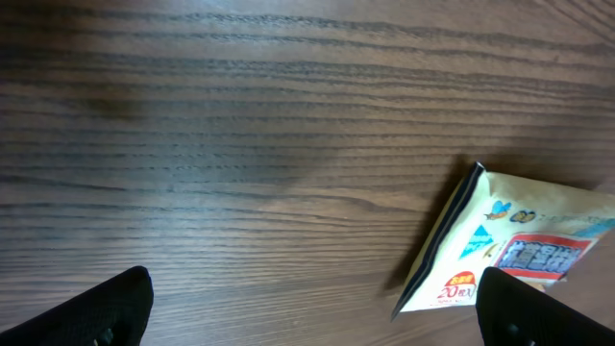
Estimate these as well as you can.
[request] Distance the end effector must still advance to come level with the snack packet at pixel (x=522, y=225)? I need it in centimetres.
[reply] about 13.2 cm
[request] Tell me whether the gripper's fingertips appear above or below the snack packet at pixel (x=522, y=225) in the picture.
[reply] below
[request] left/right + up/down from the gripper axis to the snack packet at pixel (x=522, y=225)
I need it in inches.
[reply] right: 6.7 in; down: 2.9 in
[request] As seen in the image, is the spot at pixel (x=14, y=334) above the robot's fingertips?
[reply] no
